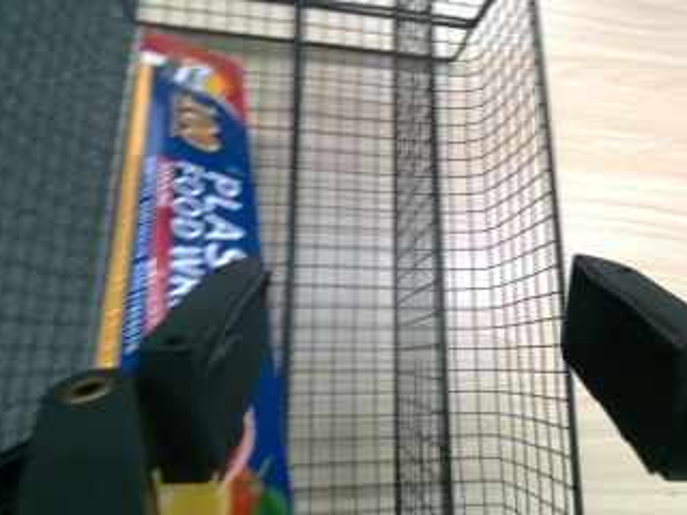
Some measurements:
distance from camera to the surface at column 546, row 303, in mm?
The depth is 343 mm.
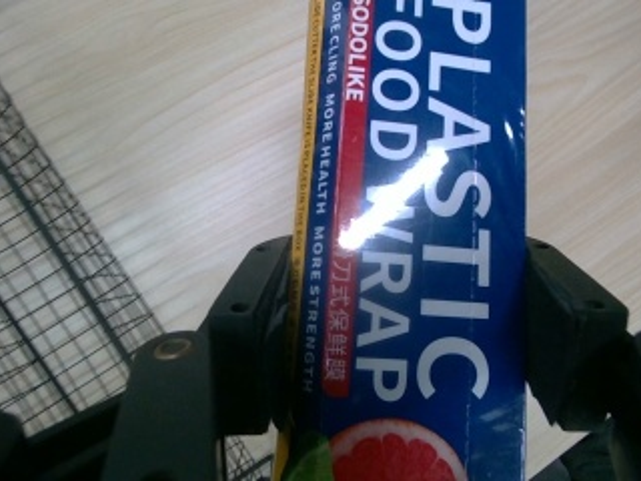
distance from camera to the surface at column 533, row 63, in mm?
The depth is 332 mm.
